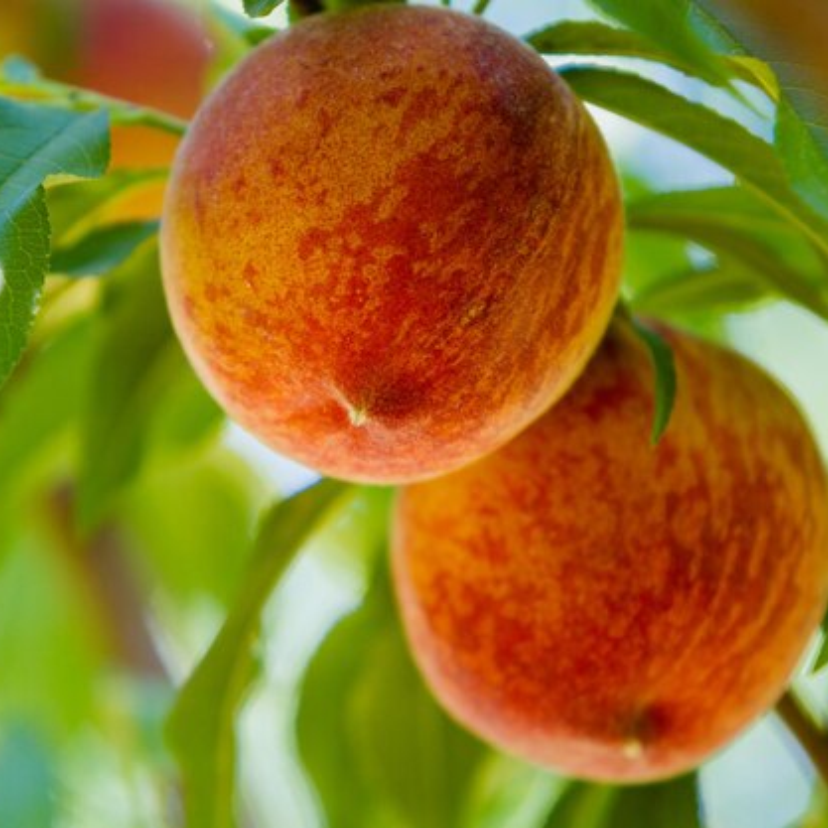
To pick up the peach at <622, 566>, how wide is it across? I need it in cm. 7.7 cm
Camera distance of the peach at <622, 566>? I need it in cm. 39.7 cm
